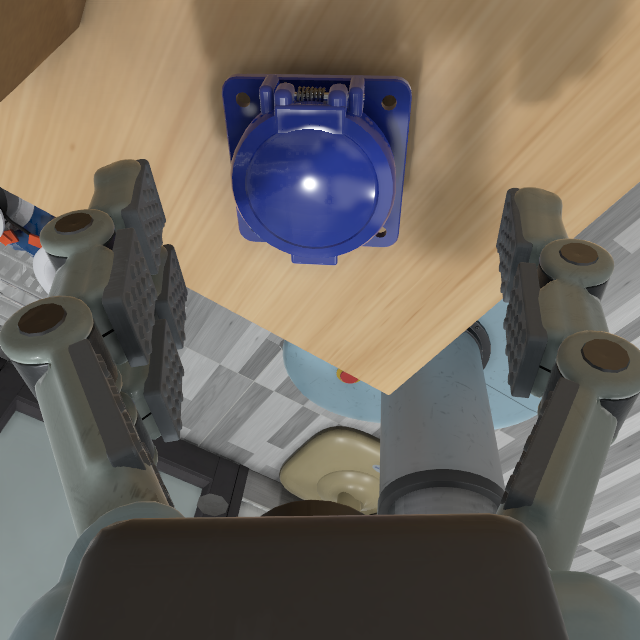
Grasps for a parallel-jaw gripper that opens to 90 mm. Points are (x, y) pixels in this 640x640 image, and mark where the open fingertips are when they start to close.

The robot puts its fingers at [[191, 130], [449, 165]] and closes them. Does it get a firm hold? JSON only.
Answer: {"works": true}

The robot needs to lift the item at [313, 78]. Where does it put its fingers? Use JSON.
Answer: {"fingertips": [[207, 146], [436, 154]]}

